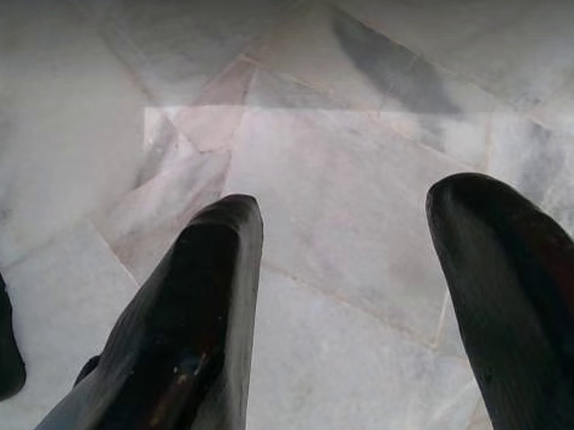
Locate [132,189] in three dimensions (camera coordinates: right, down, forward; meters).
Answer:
(-0.202, -0.034, 0.638)

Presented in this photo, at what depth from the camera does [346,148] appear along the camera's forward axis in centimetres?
64.8

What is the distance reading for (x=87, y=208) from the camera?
0.64 m

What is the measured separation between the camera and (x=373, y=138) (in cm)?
65.0

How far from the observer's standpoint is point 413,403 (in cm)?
66.6

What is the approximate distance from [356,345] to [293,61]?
38.0 cm

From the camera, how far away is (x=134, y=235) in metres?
0.64

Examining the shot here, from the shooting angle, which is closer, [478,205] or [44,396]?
[478,205]

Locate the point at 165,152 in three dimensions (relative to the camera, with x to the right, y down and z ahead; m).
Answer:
(-0.159, -0.081, 0.639)

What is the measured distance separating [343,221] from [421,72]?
0.22m

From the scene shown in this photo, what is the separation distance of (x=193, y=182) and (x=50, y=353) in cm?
28.9

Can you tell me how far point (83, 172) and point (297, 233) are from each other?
0.953 ft

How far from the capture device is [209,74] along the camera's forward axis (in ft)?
2.09

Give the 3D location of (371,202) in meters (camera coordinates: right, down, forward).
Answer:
(0.110, -0.017, 0.652)

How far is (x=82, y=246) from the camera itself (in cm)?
63.7

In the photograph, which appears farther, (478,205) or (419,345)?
(419,345)

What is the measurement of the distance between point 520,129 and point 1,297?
71.0 centimetres

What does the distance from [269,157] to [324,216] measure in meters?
0.10

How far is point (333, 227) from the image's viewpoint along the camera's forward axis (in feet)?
2.13

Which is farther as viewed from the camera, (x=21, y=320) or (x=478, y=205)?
(x=21, y=320)

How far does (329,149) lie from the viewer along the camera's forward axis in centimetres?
64.7
